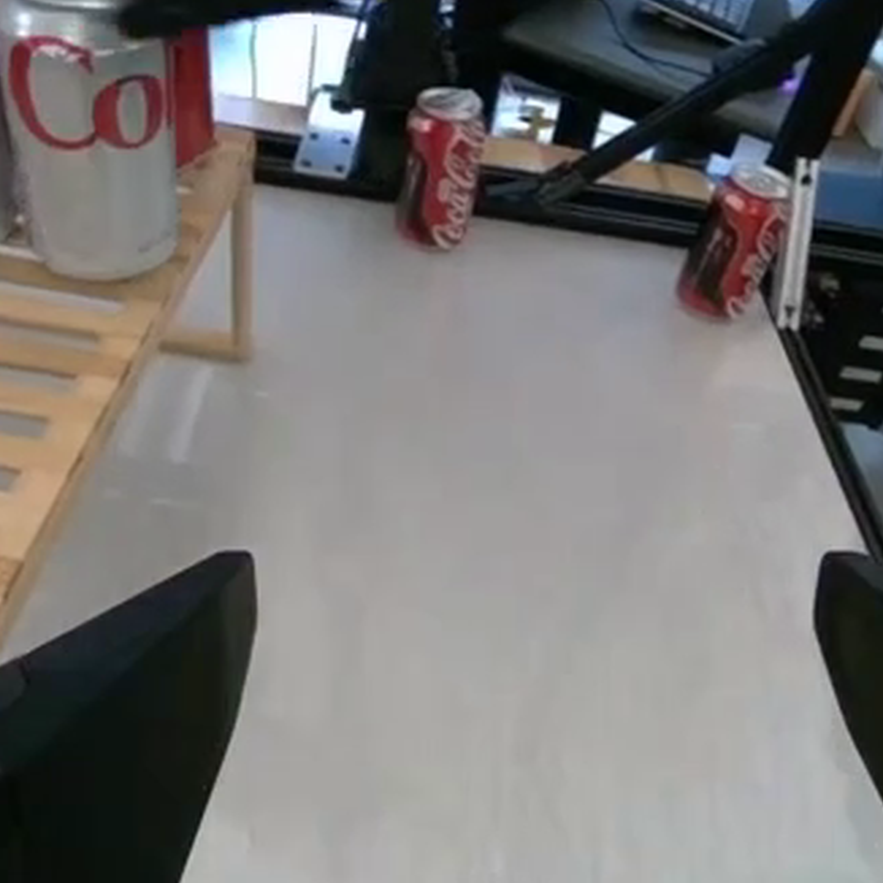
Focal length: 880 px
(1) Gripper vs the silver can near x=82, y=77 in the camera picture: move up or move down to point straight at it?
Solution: up
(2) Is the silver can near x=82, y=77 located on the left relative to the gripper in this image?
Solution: yes
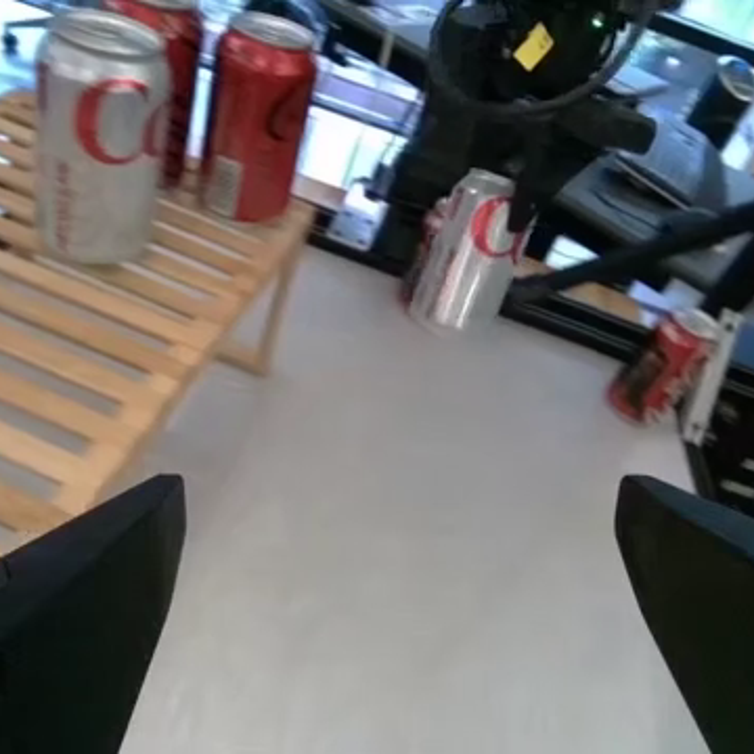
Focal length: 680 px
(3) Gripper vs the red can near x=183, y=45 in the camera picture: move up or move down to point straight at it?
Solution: up
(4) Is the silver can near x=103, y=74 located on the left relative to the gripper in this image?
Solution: yes
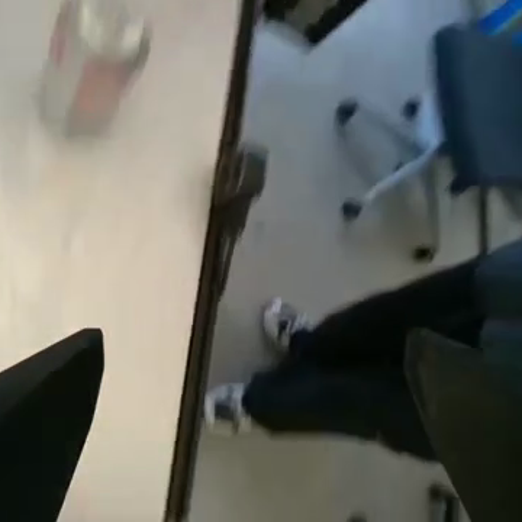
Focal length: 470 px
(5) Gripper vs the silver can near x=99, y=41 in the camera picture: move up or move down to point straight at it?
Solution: up
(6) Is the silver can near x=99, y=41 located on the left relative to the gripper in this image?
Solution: yes
